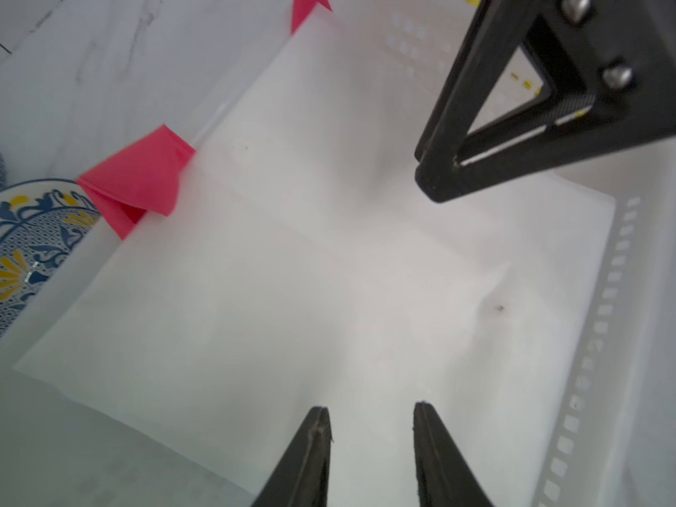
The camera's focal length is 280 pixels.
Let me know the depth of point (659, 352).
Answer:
About 0.223 m.
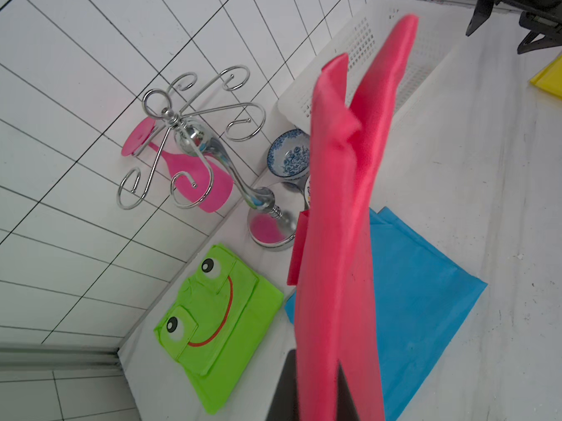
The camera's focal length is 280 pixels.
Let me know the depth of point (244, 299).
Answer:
About 0.545 m.
